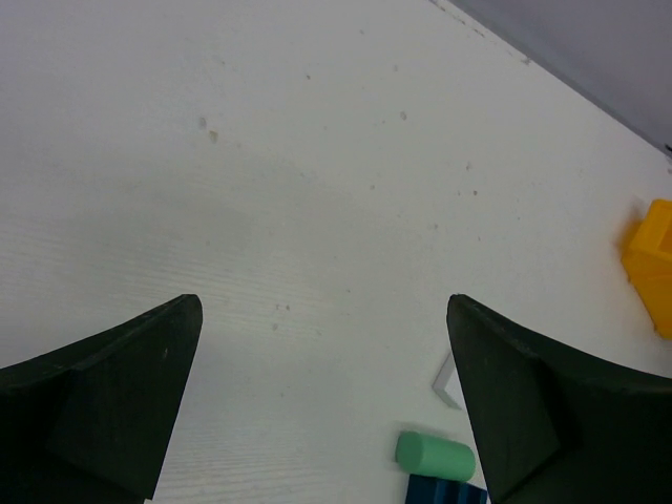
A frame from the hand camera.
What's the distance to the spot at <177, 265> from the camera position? The depth is 25.1 cm.
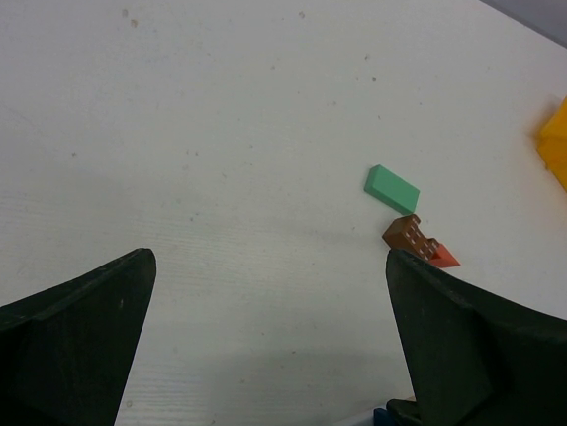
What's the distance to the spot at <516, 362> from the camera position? The depth is 6.4 cm.
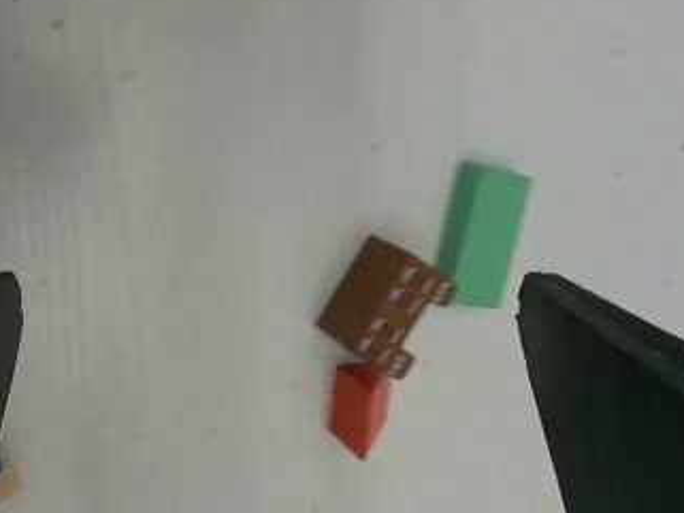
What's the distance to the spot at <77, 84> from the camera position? The depth is 26.6 cm.
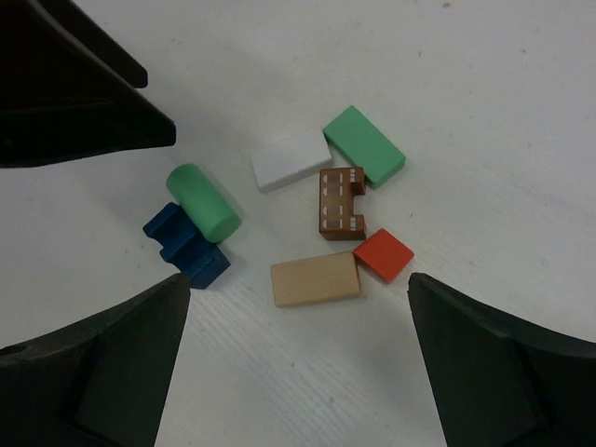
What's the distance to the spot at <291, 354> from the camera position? The depth is 24.9 cm.
